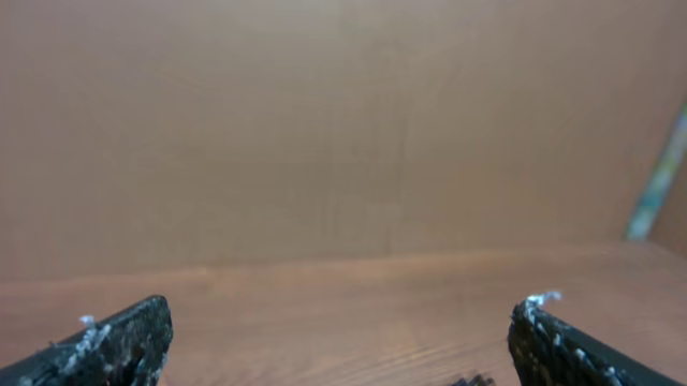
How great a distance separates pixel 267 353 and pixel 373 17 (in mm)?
546

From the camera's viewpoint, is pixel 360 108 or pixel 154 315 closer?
pixel 154 315

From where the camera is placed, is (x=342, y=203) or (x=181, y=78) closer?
(x=181, y=78)

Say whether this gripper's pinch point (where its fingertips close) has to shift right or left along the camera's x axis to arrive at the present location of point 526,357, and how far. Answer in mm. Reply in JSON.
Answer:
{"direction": "right", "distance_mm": 47}

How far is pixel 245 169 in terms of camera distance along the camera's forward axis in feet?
2.001

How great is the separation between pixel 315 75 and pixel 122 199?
38.0 centimetres

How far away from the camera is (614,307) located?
643 mm

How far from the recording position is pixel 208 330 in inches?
20.46

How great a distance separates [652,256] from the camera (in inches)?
32.85

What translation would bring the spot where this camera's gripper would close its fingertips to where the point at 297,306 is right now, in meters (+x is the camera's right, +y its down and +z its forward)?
(-0.077, 0.155, 0.489)

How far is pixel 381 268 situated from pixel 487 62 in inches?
17.57

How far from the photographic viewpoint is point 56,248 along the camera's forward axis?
573 mm

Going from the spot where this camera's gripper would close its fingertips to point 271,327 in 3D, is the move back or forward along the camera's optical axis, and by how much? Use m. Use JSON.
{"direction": "forward", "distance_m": 0.441}

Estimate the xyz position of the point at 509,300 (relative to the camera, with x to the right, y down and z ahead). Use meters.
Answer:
(0.305, 0.198, 0.640)

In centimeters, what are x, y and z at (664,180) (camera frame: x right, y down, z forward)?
(79.7, -3.3, 85.7)

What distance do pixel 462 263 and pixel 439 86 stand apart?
372 mm

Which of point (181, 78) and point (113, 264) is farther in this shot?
point (113, 264)

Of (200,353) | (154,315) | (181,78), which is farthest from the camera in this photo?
(181,78)

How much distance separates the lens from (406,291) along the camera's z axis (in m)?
0.644

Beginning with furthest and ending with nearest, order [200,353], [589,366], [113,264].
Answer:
[113,264]
[200,353]
[589,366]

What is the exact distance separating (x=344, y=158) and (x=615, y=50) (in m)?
0.603

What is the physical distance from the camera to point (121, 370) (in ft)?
0.255

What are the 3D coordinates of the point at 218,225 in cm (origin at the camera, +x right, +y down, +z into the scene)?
(-22.8, 5.8, 63.2)

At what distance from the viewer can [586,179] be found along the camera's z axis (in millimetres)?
819

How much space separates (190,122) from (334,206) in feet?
0.961

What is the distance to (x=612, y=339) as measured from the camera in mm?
565

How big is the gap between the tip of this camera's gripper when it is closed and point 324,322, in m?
0.492
